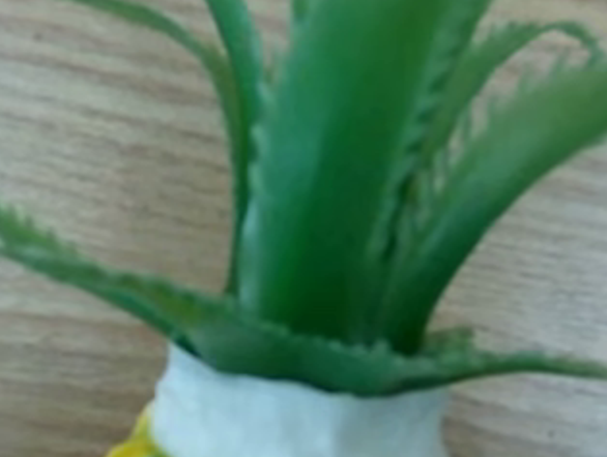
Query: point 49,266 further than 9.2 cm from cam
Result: yes
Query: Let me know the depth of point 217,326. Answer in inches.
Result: 3.2 in.
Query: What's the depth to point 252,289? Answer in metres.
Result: 0.083 m, roughly.
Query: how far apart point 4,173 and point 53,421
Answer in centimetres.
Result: They're about 4.0 cm apart.
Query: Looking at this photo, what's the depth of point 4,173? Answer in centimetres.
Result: It's 12.6 cm away.
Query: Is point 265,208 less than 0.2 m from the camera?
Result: yes
